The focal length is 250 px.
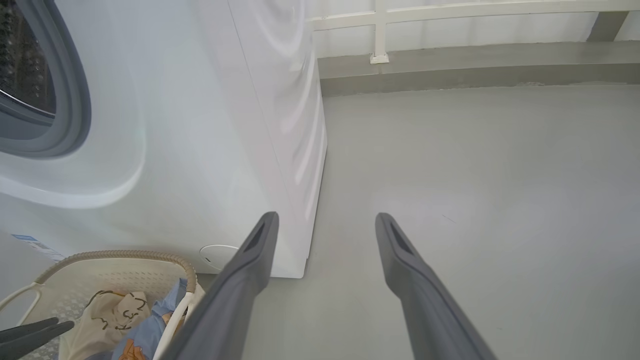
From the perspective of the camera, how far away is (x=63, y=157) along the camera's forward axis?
0.306 m

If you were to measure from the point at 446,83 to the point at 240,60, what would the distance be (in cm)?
93.4

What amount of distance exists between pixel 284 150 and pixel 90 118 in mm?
218

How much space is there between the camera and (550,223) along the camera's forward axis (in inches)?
18.87

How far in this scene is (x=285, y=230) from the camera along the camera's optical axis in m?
0.349

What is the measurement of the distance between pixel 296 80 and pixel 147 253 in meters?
0.361

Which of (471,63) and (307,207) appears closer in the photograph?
(307,207)

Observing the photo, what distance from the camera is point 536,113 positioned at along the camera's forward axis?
0.744m

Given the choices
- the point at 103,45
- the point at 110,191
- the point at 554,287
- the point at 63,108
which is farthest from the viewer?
the point at 554,287

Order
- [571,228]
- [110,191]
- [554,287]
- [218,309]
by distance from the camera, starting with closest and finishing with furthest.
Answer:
[218,309]
[110,191]
[554,287]
[571,228]

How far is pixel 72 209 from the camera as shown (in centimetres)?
35.8

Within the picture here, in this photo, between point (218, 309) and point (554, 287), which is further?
point (554, 287)

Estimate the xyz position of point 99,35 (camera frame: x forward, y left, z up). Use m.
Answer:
(0.192, 0.181, 0.135)

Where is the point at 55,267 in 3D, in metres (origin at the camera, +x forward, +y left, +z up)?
(0.383, 0.432, -0.111)

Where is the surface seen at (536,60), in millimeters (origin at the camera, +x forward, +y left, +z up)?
(849, -782, 501)

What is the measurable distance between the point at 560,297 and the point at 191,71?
23.24 inches

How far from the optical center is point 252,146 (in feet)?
0.801

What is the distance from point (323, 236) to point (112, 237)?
0.379 metres

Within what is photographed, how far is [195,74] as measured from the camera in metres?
0.189

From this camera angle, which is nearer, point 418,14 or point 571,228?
point 571,228

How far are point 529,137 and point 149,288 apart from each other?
99.1 cm

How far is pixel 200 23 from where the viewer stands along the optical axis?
0.547 ft

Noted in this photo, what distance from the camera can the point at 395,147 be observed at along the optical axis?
28.23 inches
